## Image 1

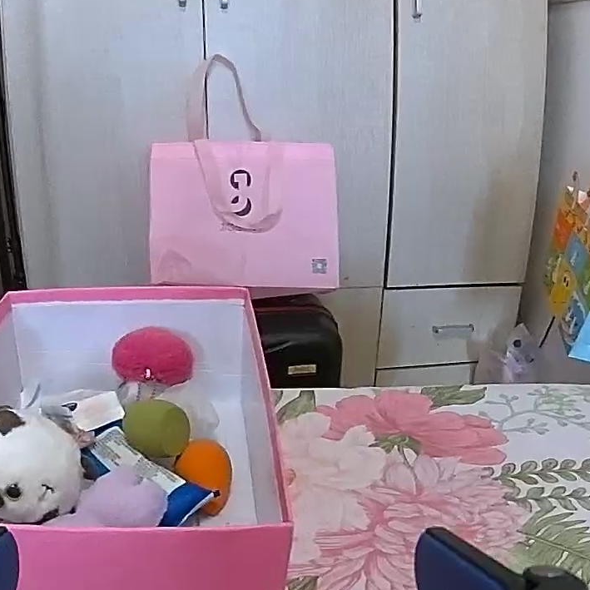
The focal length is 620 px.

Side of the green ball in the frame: left.
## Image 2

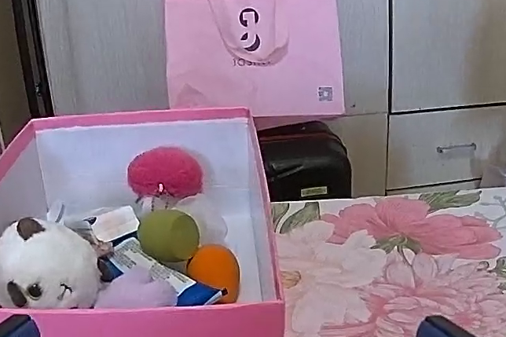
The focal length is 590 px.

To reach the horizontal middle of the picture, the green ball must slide right.
